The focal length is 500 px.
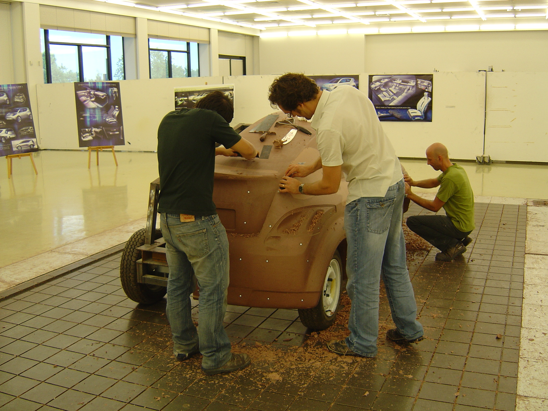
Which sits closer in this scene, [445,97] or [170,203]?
[170,203]

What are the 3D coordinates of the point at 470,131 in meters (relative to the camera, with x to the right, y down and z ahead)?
(4.66, -1.75, 11.83)

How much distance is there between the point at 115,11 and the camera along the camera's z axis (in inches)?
732

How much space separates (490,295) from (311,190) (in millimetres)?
1928

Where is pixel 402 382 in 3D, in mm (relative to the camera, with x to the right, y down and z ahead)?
(692, 949, 2684)

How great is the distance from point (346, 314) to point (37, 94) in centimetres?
1577

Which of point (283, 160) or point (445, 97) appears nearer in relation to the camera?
point (283, 160)

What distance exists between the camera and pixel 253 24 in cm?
2383

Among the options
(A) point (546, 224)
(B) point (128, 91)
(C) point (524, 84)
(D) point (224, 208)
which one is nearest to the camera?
(D) point (224, 208)

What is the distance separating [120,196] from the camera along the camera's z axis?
830cm

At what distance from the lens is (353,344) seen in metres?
2.96

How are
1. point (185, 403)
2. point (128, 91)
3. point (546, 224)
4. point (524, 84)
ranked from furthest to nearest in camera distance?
point (128, 91)
point (524, 84)
point (546, 224)
point (185, 403)

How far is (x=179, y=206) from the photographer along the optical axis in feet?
8.80

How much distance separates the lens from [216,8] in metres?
19.5

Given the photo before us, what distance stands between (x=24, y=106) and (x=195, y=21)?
1249cm

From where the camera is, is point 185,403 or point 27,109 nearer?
point 185,403

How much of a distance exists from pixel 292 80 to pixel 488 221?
14.3 ft

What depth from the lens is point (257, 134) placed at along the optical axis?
363 centimetres

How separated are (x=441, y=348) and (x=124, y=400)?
6.08ft

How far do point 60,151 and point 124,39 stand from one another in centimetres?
628

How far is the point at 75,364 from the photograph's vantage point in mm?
2969

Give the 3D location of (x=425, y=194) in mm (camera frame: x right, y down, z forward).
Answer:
(2431, -178, 8016)

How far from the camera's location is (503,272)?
435 centimetres
